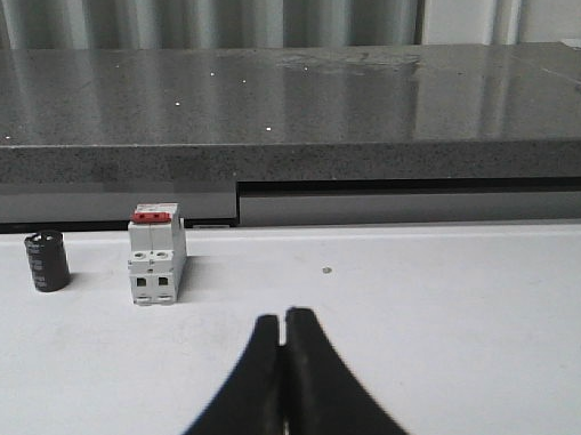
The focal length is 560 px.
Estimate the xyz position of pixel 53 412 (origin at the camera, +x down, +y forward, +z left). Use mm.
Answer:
(123, 359, 150)

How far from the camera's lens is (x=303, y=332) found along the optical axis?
0.103 metres

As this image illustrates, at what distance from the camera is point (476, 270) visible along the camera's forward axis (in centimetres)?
51.4

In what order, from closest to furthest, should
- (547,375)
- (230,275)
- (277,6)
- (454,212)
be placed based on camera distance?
(547,375) → (230,275) → (454,212) → (277,6)

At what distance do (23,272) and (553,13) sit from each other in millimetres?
1053

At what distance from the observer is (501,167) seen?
1.848 ft

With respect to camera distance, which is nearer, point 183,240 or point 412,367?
point 412,367

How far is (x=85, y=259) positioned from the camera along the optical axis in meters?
0.533

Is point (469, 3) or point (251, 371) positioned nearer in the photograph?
point (251, 371)

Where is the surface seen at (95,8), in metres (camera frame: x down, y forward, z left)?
(-0.375, 0.998, 0.350)

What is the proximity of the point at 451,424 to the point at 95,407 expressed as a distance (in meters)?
0.223

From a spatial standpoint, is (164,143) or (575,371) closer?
(575,371)

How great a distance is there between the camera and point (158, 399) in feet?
1.213

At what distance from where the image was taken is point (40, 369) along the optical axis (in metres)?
0.395

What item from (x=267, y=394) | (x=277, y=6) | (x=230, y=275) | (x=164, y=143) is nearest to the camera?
(x=267, y=394)

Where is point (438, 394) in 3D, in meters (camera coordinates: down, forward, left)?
(0.115, 0.373, -0.096)

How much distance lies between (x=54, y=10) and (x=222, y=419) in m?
1.099

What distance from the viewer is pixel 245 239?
568 mm

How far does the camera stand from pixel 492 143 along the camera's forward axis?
1.811ft

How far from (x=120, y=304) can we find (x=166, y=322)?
0.050 metres

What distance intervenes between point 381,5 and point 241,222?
0.642 m

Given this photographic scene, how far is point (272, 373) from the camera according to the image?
0.289 feet

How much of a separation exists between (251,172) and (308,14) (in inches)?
22.99
